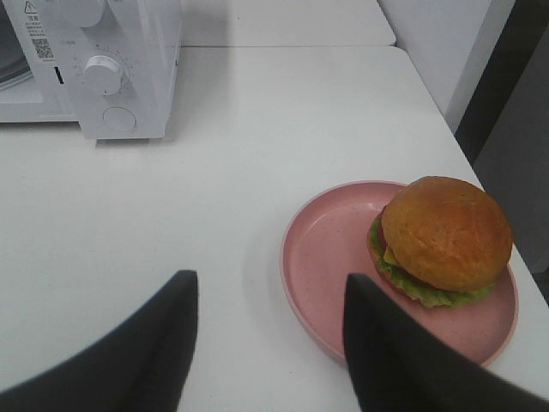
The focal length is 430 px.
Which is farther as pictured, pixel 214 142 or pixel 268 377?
pixel 214 142

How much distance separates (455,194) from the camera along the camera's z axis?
0.348 meters

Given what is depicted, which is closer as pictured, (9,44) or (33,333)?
(33,333)

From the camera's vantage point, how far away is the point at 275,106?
0.581 meters

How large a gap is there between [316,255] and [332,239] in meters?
0.026

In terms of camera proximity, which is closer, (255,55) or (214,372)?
(214,372)

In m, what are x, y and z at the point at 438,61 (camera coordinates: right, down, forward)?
(0.225, -0.178, 0.595)

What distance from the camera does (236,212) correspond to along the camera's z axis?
455 millimetres

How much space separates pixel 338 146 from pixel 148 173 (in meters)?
0.229

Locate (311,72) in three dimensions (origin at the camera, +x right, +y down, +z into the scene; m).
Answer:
(0.055, -0.176, 0.639)

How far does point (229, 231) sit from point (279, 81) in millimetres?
277

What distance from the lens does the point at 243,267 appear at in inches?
16.11

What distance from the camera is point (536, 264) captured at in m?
1.065

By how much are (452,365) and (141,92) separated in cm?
44.5

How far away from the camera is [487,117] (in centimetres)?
114.0

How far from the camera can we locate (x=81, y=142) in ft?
1.709

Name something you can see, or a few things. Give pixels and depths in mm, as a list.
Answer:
- burger [442, 236]: 334 mm
- plate [326, 257]: 410 mm

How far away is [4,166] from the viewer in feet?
1.612
